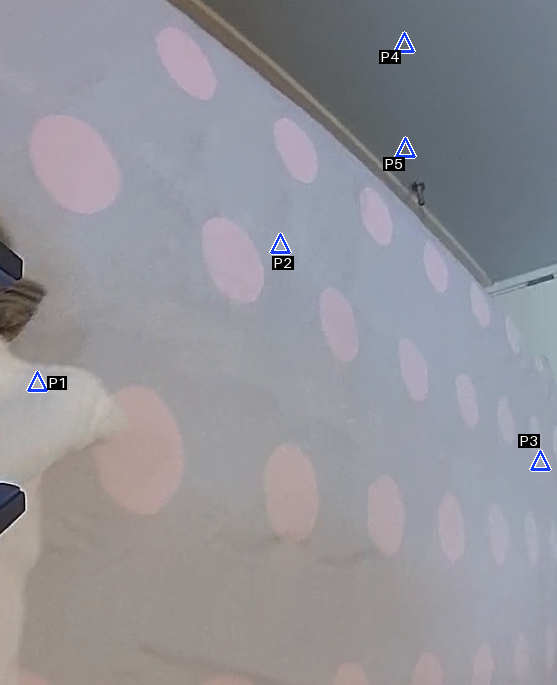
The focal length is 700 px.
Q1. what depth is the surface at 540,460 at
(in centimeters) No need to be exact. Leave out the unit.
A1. 109

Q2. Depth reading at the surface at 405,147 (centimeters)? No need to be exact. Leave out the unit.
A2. 186

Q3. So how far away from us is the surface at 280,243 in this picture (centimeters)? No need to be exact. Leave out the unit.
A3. 58

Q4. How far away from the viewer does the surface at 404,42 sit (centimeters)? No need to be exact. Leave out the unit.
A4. 152

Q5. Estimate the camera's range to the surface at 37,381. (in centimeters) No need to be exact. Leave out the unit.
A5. 30

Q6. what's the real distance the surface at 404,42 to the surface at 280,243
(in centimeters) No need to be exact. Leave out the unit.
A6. 117

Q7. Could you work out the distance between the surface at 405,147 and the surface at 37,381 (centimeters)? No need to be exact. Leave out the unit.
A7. 173

